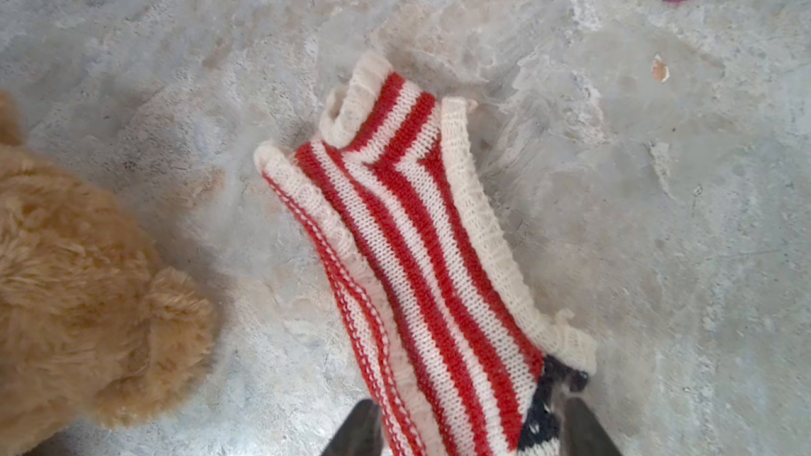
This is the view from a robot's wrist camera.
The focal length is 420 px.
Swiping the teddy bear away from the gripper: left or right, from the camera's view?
left
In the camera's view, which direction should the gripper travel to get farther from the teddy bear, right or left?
right
